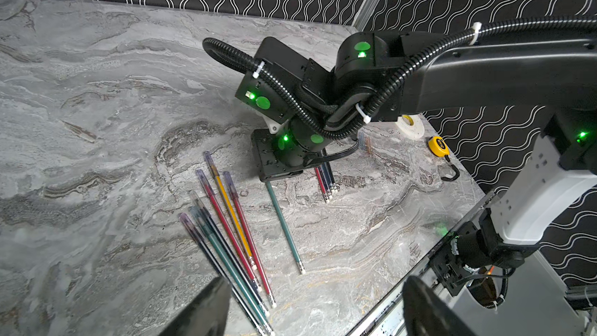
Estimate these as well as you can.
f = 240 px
### In this image, is the lone teal pencil located at 285,229 less than 70 centimeters from the tips of the fingers? Write 1 for yes and 0 for no.
1

